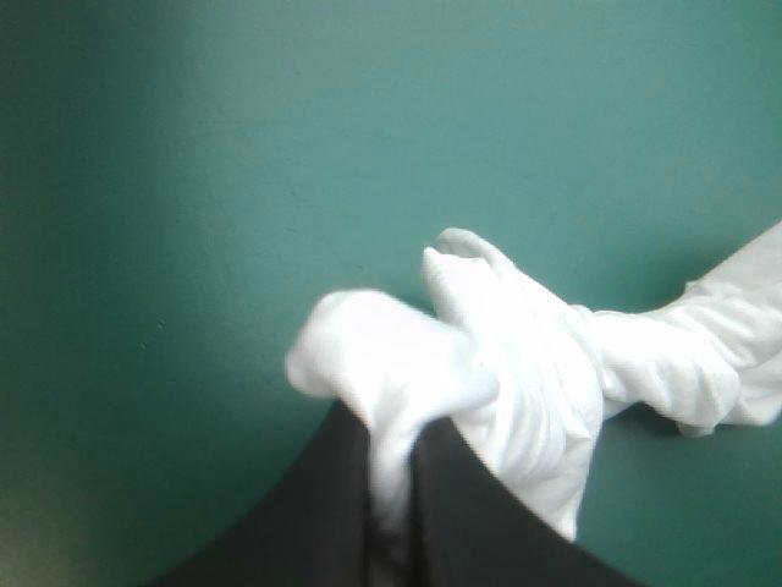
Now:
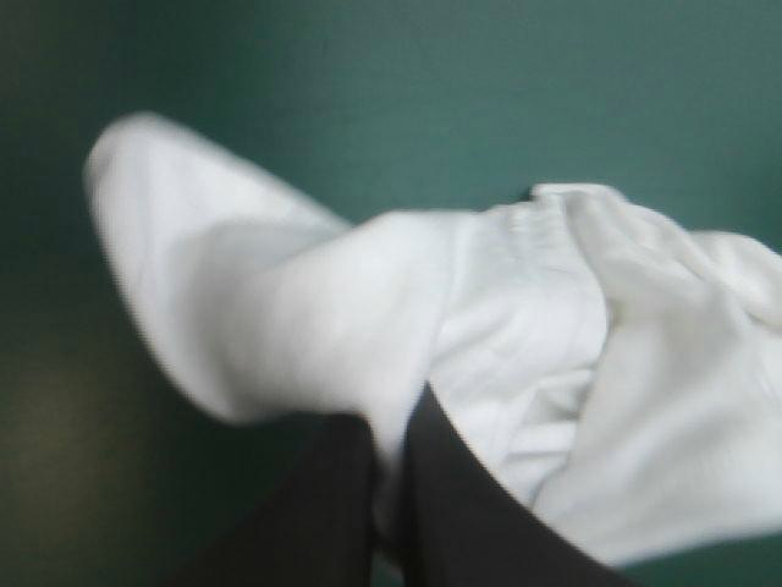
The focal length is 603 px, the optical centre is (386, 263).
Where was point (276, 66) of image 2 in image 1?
[111, 122]
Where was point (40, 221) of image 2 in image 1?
out of view
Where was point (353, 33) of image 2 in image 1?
[163, 94]
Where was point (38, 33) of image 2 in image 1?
out of view
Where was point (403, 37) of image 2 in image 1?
[199, 92]
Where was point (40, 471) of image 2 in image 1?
out of view
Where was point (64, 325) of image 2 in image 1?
out of view
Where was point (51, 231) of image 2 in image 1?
out of view
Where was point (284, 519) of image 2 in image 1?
on the gripper
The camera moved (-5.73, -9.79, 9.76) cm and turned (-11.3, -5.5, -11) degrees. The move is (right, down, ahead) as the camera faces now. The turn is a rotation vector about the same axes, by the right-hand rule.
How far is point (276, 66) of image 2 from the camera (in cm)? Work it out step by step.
In image 1: (111, 122)
Lens distortion: small
Without the rotation = (111, 122) rotated by (11.3, 5.5, 11) degrees = (204, -51)
Disparity in y = -51 − 66 = -117 px
Pixels from centre = -51 − 263 = -314 px
Depth = (focal length × move down − pixels from centre × move ahead) / disparity = (603 × (-9.79) − (-314) × 9.76) / (-117) = (-5903.37 − (-3064.64)) / (-117) = -2838.73 / (-117) = 24.3 cm
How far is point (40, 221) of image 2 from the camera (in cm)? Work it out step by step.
In image 1: out of view, so can't triangulate
Estimated depth ≈ 23.7 cm
